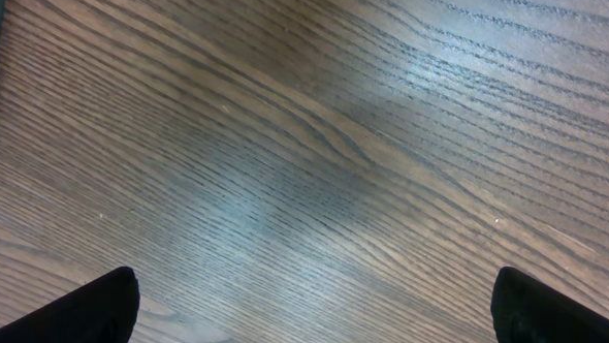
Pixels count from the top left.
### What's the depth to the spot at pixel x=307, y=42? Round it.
15 cm

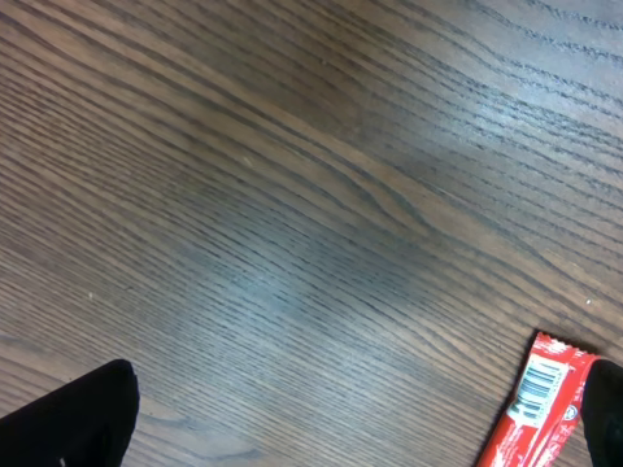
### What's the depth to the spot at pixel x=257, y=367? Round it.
20 cm

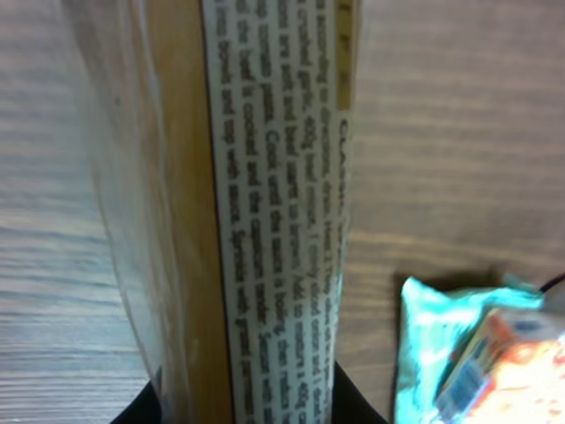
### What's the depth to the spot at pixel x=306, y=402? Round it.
6 cm

